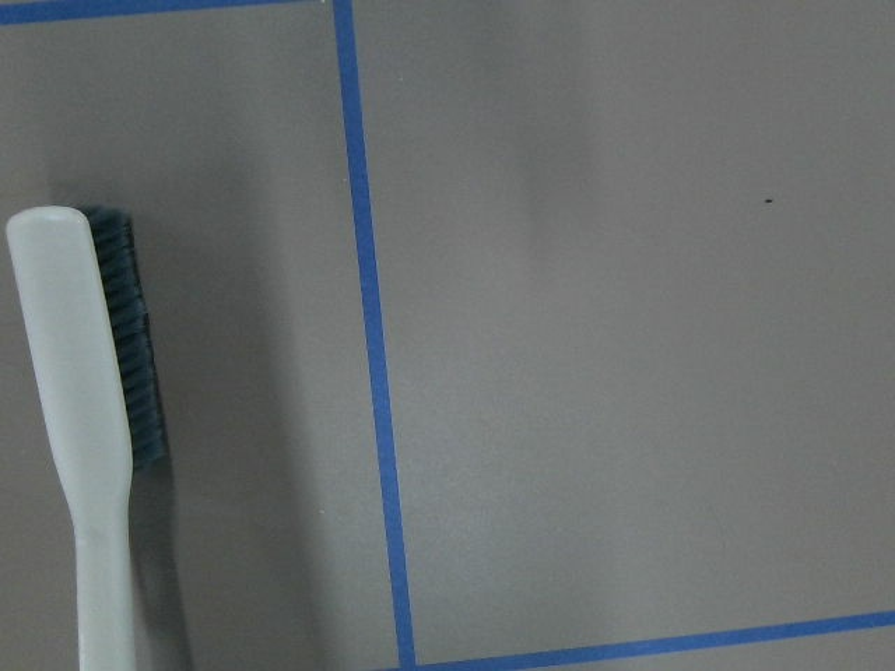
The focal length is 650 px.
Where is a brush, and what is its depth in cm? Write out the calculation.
Location: (73, 255)
Opposite edges: (66, 207), (132, 602)
Apparent size = sqrt((132 - 66)**2 + (602 - 207)**2) = 400 px
True size ~ 19.8 cm
Distance = focal length * true size / apparent size = 650 * 19.8 / 400 = 32.2 cm
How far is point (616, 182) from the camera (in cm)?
36.2
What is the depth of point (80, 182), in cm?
34.9
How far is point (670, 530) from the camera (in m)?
0.391
